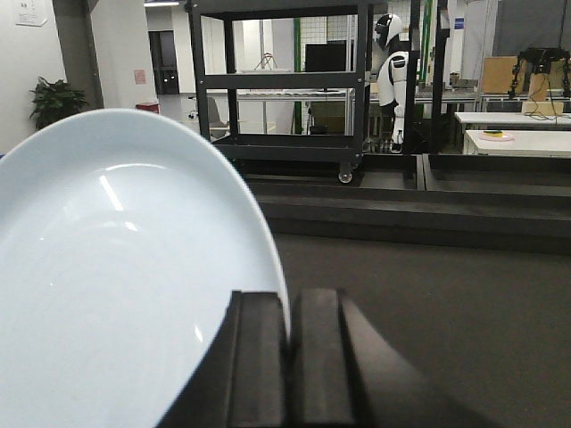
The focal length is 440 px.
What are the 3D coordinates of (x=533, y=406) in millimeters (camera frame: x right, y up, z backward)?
(310, -259, -554)

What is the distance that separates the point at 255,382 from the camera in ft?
0.26

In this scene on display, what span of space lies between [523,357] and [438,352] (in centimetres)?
11.3

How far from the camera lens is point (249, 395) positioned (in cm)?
7.5

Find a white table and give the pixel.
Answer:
(513, 139)

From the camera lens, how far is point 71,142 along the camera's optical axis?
0.18 m

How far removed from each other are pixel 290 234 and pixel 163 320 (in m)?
0.88

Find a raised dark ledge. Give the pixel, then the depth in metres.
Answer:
(402,209), 0.990 metres

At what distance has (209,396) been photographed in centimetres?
7.4

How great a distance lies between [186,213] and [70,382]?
0.08 metres

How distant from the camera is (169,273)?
0.17 m

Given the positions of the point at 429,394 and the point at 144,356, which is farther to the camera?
the point at 144,356

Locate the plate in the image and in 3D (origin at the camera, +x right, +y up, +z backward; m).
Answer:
[116,268], at (-0.066, -0.028, -0.175)

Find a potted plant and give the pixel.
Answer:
(53, 102)

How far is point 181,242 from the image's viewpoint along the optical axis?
0.17 m

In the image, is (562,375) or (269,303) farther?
(562,375)

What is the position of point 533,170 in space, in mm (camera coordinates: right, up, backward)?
(833, 96, -1493)

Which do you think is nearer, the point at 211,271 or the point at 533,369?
the point at 211,271

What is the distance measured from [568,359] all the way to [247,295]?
53.7 cm

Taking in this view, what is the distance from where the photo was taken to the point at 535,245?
916 mm

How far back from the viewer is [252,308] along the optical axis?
3.83 inches

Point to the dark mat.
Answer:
(447, 312)
